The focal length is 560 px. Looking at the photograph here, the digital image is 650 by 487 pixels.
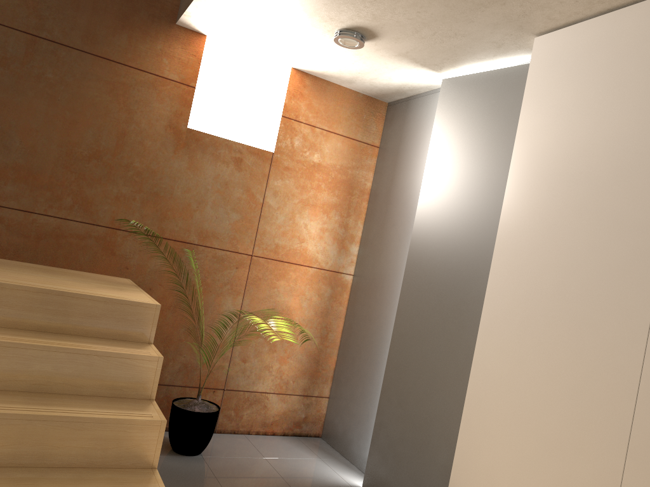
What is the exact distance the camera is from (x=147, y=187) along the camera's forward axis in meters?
3.46

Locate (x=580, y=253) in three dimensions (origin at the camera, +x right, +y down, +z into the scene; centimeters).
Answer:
(101, 4, 223)

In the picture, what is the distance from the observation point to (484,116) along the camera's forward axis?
3.11 meters

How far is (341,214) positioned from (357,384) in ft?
3.96

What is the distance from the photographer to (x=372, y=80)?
12.4 ft

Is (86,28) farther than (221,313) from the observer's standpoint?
No

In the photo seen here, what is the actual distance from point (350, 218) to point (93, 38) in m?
2.02

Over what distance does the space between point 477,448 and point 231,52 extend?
2.87m

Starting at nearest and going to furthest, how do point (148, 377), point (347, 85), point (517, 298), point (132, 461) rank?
point (132, 461), point (148, 377), point (517, 298), point (347, 85)

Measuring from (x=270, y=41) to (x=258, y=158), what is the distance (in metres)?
0.75

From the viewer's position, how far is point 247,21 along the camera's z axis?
3.21 m

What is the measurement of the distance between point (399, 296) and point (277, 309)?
95cm

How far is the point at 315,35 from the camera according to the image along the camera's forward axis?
127 inches

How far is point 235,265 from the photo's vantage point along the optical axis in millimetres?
3749

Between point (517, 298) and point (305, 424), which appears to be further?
point (305, 424)

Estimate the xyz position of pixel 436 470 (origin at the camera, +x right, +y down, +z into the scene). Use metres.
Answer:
(0.58, 1.19, 2.94)

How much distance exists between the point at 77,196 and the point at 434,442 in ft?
8.01

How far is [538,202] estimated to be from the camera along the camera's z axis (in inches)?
97.1

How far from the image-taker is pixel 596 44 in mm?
2358

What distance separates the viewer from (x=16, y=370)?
209 cm

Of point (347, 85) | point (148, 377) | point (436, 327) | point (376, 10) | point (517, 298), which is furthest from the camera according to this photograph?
point (347, 85)

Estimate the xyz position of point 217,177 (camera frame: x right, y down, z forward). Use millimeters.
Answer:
(-699, -431, 3657)

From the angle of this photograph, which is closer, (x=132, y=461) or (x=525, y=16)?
(x=132, y=461)
